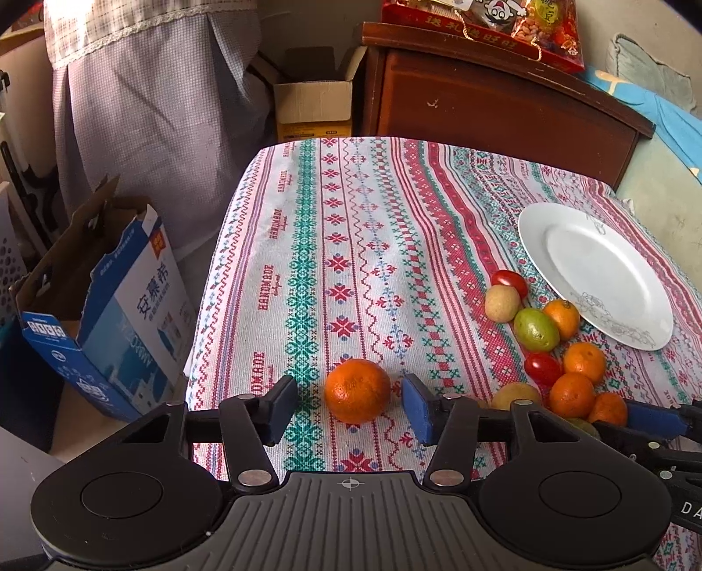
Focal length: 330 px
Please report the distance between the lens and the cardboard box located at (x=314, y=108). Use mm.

I'd estimate 454 millimeters.

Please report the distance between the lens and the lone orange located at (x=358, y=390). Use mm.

I'd estimate 145 millimeters.

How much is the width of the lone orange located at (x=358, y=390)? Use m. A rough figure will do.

Somewhere near 0.03 meters.

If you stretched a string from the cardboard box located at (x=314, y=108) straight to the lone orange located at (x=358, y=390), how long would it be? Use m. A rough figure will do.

They're about 0.47 meters apart.

